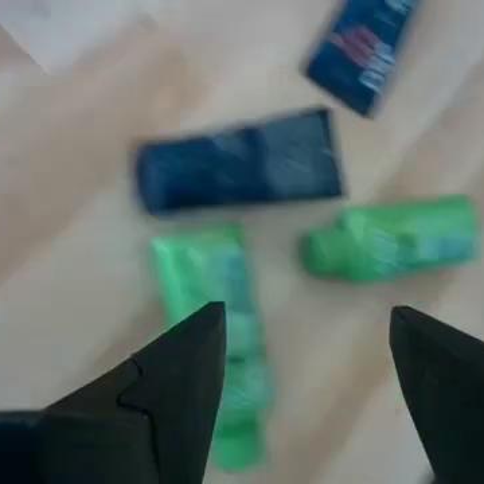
Imagine a barrier running down the right edge of the frame. Which would be nearer to it sideways, the green bottle at (393,241) or the green tube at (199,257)?
(A) the green bottle (B) the green tube

(A) the green bottle

Which object has less sideways clearance from the picture's right border, the green bottle at (393,241) or the green tube?
(A) the green tube (B) the green bottle

(B) the green bottle

In OpenGL-style texture coordinates with v = 0 at the bottom of the image, which has the smaller v, the green tube or the dark navy packet at (264,162)?
(A) the green tube (B) the dark navy packet

(A) the green tube

